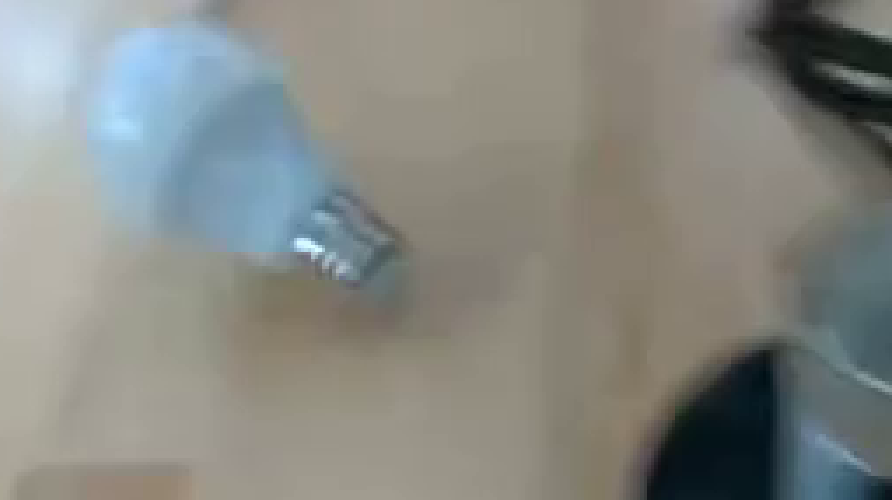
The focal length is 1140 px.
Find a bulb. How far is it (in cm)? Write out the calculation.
Location: (218, 173)
Opposite edges: (225, 249), (278, 79)
Apparent span = sqrt((278 - 225)**2 + (249 - 79)**2) = 178 px
Physical span ~ 4.3 cm
Distance = focal length * physical span / apparent span = 1140 * 4.3 / 178 = 27.5 cm
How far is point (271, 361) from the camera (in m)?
0.295
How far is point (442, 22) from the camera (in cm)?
36.8
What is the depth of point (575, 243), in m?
0.291
